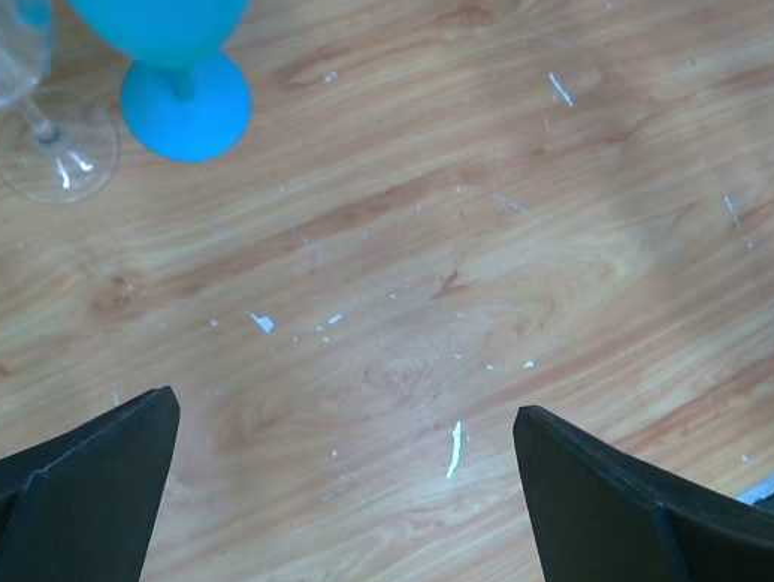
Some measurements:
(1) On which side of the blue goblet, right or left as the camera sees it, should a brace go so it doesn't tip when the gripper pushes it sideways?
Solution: left
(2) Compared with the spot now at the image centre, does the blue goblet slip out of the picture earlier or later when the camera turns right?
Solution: earlier
